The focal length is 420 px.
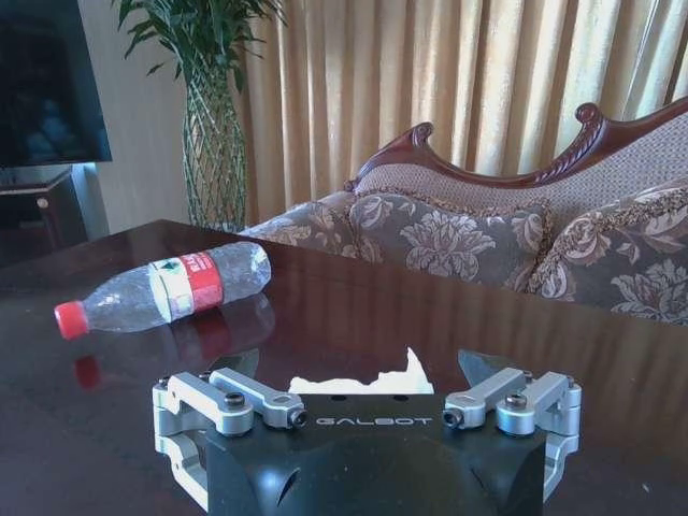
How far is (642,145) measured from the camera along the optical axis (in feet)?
4.353

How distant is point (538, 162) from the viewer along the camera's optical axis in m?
1.992

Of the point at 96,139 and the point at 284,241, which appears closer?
the point at 284,241

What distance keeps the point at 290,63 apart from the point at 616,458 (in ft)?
8.422

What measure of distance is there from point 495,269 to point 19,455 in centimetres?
132.9

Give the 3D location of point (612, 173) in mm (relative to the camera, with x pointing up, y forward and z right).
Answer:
(286, 1366, 892)

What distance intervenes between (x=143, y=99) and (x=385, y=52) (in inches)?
59.10

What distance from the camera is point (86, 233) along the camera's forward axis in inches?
94.03

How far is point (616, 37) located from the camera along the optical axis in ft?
5.523

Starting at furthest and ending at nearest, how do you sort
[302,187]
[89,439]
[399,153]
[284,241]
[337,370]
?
[302,187] → [399,153] → [284,241] → [337,370] → [89,439]

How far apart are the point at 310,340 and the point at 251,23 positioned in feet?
8.180

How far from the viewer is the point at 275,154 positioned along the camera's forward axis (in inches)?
106.56

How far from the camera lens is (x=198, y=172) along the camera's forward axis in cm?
207.8

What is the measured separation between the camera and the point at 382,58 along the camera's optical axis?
2193 millimetres

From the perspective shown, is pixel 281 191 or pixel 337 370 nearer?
pixel 337 370

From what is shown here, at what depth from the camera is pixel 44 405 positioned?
0.329 meters

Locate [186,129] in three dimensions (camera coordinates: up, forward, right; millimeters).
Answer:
(631, 2009, -733)

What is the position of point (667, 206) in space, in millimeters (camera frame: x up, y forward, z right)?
(148, 1142, 896)

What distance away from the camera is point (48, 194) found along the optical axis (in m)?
2.010

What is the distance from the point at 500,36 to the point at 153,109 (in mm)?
2043

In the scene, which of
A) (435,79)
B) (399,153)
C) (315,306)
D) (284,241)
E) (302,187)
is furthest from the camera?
(302,187)

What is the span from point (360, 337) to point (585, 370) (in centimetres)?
19.4

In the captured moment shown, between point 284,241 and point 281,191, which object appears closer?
point 284,241
